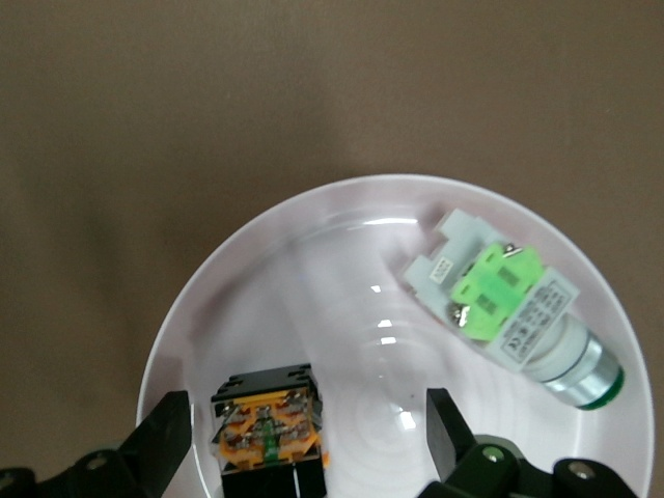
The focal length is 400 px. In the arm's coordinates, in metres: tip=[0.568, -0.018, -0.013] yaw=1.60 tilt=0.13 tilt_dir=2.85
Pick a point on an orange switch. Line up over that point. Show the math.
Orange switch: at (271, 426)
Where the gripper would land: (308, 396)
Offset right in the image ~ -0.012 m
Offset up in the image ~ 0.002 m
Image right, in the arm's axes = (cos(yaw), sin(yaw)) = (cos(1.60), sin(1.60)) = (-0.029, 1.000)
Image up, in the arm's axes = (-sin(yaw), cos(yaw)) = (-1.000, -0.029)
Move = offset right * image right + offset up * image up = -0.012 * (-0.029, 1.000) + 0.002 * (-1.000, -0.029) = (-0.002, -0.012) m
Target = tip + move = (0.568, -0.018) + (-0.002, -0.012) = (0.566, -0.030) m
Length of the move = sqrt((-0.002)**2 + (-0.012)**2) = 0.012 m
Lined up before the move (within 0.02 m)? 0.012 < 0.02, so yes
